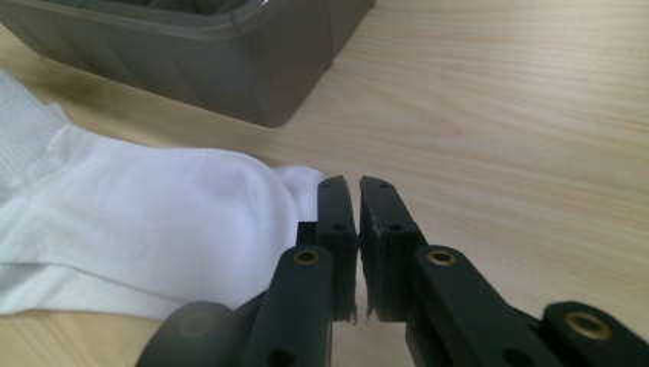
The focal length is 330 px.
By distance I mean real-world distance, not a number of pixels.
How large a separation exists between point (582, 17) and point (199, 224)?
0.270 metres

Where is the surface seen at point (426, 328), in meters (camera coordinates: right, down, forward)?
(0.021, 0.029, 0.067)

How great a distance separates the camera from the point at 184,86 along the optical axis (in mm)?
207

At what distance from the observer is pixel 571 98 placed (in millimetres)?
184

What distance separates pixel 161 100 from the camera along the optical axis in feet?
0.789

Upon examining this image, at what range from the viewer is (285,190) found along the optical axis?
0.527 feet

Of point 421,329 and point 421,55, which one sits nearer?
point 421,329

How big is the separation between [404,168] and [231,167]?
9.1 centimetres

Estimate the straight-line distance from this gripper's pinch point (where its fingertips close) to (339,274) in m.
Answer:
0.039

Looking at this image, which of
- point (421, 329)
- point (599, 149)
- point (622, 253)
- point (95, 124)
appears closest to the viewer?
point (421, 329)

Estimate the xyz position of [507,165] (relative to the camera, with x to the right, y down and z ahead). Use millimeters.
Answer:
(93, -9, 168)

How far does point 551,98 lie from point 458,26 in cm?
8.4

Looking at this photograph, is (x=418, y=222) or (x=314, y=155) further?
(x=314, y=155)

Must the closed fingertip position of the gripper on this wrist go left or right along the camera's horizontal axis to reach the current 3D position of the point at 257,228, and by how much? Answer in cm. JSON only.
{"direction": "left", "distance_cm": 3.8}

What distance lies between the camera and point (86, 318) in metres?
0.162

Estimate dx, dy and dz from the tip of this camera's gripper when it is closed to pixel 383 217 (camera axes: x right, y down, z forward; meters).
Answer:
(0.005, 0.002, -0.033)

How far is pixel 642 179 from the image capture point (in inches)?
6.04

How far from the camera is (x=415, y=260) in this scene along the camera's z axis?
7.0 centimetres

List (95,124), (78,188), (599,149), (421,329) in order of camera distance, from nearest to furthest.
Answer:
(421,329) < (599,149) < (78,188) < (95,124)

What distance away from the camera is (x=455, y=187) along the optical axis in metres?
0.167

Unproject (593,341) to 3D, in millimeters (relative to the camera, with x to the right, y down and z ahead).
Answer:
(41, 24, 51)

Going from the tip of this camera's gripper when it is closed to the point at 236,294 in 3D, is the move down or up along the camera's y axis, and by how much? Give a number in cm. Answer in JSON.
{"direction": "down", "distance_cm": 3.8}

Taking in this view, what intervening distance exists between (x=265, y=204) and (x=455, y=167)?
99mm

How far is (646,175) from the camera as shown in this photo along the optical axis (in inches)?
6.07

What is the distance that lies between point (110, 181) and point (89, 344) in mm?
91

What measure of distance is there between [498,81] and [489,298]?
180mm

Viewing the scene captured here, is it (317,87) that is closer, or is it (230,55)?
(230,55)
